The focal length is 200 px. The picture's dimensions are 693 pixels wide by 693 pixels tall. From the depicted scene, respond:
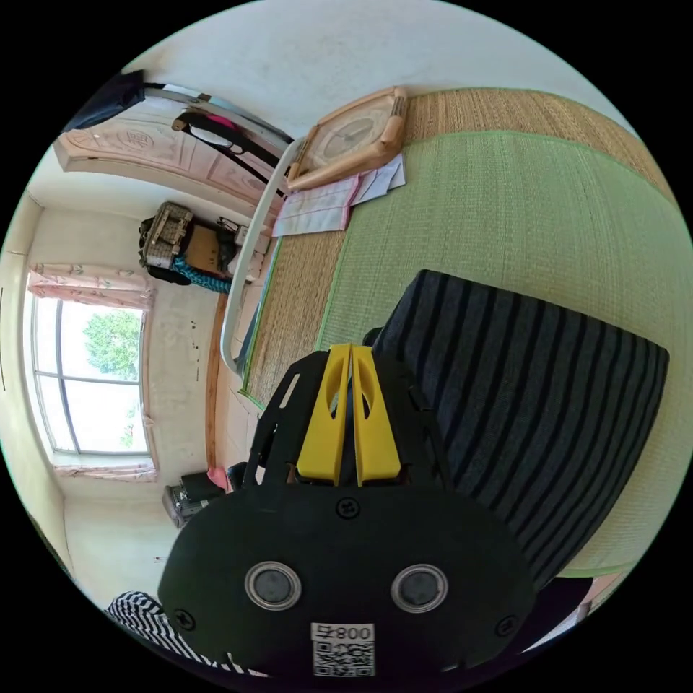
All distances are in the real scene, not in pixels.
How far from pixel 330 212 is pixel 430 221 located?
1.122 feet

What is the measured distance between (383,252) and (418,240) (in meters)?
0.091

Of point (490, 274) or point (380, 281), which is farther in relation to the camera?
point (380, 281)

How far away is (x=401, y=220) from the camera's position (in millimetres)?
432

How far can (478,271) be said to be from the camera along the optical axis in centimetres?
32.5

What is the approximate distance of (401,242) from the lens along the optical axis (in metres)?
0.430

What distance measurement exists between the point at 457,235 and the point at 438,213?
0.080 meters

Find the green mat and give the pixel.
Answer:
(505, 203)

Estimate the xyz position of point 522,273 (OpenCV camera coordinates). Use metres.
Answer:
(0.318, -0.149, 0.271)

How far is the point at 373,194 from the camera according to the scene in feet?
1.566

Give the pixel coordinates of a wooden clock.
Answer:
[354, 137]

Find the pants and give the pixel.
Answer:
[534, 411]

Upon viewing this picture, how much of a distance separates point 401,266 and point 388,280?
0.044 m

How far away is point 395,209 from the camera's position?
441mm

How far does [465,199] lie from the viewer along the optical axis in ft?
1.083

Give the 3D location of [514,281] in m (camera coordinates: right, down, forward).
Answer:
(0.302, -0.134, 0.283)

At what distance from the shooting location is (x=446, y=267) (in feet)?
1.202

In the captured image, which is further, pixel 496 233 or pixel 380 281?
pixel 380 281

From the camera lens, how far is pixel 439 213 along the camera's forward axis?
37.2 cm
